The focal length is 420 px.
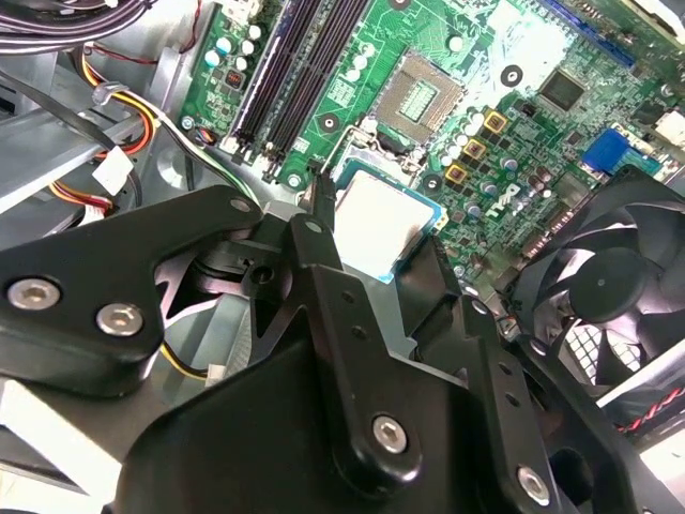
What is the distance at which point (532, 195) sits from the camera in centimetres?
27.1

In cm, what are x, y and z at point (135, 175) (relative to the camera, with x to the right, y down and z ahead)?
(-10.3, -4.0, 21.0)

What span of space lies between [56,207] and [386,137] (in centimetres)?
18.7

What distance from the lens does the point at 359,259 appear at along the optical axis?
6.17 inches

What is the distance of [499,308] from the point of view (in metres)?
0.278

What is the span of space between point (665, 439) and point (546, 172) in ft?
0.520

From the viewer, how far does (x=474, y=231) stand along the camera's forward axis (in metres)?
0.288

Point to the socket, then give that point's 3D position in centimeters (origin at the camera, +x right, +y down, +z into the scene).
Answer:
(427, 96), at (4.9, -9.0, 24.1)

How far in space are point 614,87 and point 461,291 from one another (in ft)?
0.626

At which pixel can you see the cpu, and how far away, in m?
(377, 214), 0.148 m

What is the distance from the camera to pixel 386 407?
0.066 metres

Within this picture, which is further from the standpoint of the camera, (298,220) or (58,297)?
(298,220)

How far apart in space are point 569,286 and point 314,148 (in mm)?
162

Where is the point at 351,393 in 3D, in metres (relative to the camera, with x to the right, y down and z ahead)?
(0.002, 0.021, 0.065)

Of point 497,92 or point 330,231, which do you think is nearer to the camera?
point 330,231

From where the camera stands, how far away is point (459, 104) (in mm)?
243

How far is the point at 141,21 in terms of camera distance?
0.785 feet

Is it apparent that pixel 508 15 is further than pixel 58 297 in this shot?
Yes

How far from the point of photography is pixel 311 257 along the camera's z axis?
9.9cm
